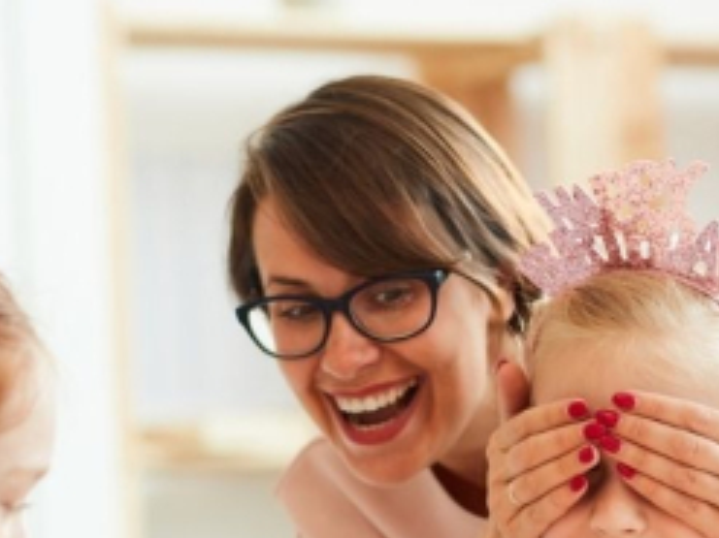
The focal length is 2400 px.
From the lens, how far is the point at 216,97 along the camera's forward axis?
456cm

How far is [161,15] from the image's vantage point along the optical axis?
4.28 m

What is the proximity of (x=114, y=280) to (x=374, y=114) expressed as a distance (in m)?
2.24

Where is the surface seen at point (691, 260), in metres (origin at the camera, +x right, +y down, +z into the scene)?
(0.22, -0.01, 1.55)

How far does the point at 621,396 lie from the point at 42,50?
8.45 feet

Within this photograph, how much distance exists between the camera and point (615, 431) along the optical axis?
4.81ft

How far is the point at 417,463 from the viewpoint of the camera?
5.88 ft

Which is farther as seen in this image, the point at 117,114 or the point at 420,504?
the point at 117,114

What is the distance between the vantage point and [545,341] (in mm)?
1552

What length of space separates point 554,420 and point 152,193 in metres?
3.08

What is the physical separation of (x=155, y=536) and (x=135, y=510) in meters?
0.45

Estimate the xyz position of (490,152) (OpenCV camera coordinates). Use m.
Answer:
(0.10, -0.09, 1.84)

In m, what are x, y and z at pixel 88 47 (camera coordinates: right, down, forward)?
(-0.44, -0.36, 3.94)

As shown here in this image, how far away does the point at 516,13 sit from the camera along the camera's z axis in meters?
4.78

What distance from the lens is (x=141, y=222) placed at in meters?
4.52

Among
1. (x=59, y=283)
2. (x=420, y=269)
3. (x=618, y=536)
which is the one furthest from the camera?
(x=59, y=283)

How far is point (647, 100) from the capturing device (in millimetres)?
4355

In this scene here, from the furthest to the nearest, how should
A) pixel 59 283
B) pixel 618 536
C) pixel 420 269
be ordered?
pixel 59 283, pixel 420 269, pixel 618 536

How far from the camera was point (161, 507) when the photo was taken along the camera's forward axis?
4.46 meters

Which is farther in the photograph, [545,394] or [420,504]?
[420,504]

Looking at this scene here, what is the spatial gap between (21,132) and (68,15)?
204mm

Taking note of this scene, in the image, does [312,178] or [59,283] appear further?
[59,283]

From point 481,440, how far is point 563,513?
378mm
